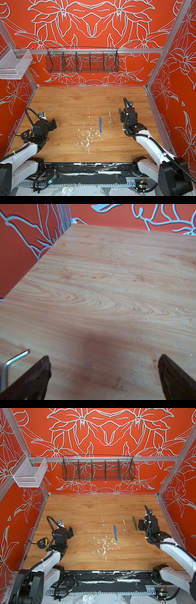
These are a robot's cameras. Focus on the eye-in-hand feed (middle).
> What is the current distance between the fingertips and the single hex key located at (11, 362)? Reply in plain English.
The Euclidean distance from the gripper fingertips to the single hex key located at (11, 362) is 16.5 centimetres.
